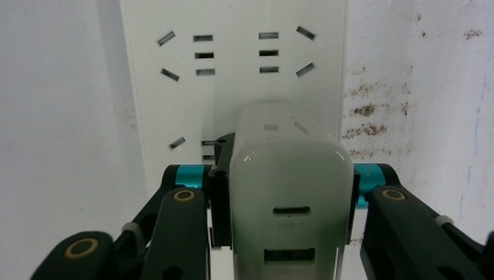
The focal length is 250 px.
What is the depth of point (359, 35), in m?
0.123
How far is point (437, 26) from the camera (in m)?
0.122
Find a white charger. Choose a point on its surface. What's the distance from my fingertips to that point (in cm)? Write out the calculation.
Where the fingertips would meet: pixel (266, 154), depth: about 11.2 cm
White charger: pixel (293, 167), depth: about 5.7 cm
Forward = object depth - fingertip depth = 5.7 - 11.2 = -5.5 cm
Right of the fingertips: about 0.2 cm
Down from the fingertips: about 0.0 cm
Distance = sqrt(forward^2 + right^2 + down^2) = sqrt((-5.5)^2 + 0.2^2 + 0.0^2) = 5.5 cm
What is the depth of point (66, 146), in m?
0.140
